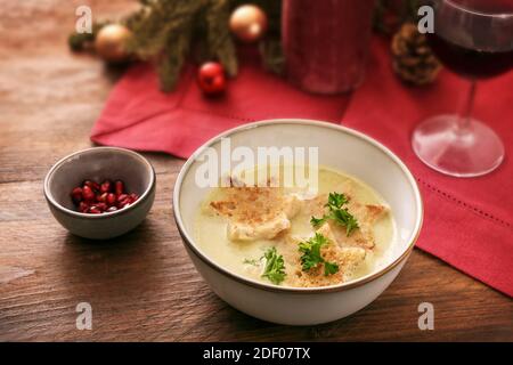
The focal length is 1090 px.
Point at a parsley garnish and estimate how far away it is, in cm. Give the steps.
Location: (338, 213)
Edges: (325, 205), (358, 226)
Size in pixels = sqrt((358 - 325)^2 + (226 - 205)^2) = 39 px
Actual size: about 2.6 cm
Depth = focal length * actual size / size in pixels = 1090 * 2.6 / 39 = 72.7 cm
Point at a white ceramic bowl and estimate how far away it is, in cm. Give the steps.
Location: (335, 156)
Edges: (196, 266), (413, 177)
Size in pixels = sqrt((413 - 196)^2 + (266 - 177)^2) = 235 px
Actual size: about 15.3 cm
Depth = focal length * actual size / size in pixels = 1090 * 15.3 / 235 = 71.0 cm
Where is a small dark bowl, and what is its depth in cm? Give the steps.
Location: (100, 172)
Edges: (46, 197), (154, 181)
Size in pixels = sqrt((154 - 46)^2 + (197 - 181)^2) = 109 px
Actual size: about 7.6 cm
Depth = focal length * actual size / size in pixels = 1090 * 7.6 / 109 = 76.0 cm
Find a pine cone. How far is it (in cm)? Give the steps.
Location: (413, 56)
Edges: (401, 26), (425, 83)
Size in pixels = sqrt((425 - 401)^2 + (83 - 26)^2) = 62 px
Actual size: about 5.1 cm
Depth = focal length * actual size / size in pixels = 1090 * 5.1 / 62 = 89.7 cm
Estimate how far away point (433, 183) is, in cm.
81.2
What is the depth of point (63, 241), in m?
0.763
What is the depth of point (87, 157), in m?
0.776
